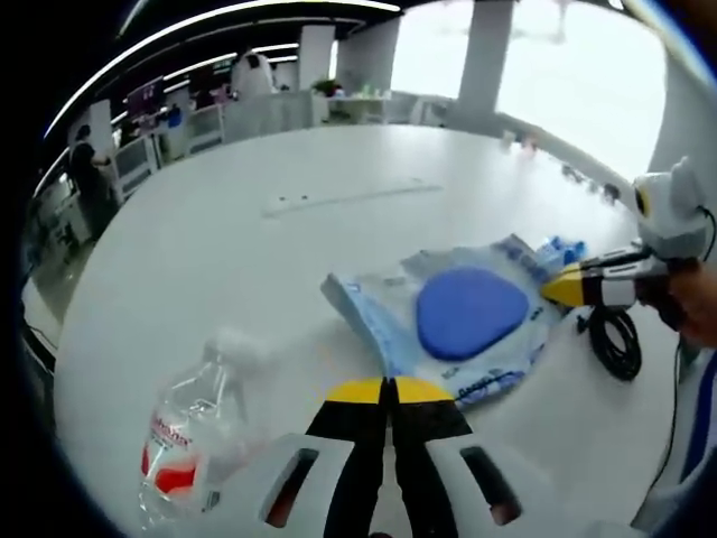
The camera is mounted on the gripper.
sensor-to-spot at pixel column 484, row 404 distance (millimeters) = 144
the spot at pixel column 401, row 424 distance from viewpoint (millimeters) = 72
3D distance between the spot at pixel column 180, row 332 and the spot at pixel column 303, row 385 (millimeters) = 129
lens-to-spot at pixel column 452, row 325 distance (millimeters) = 157
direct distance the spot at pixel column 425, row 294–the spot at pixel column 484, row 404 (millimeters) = 94
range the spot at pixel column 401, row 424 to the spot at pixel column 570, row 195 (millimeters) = 842
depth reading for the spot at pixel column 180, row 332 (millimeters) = 153
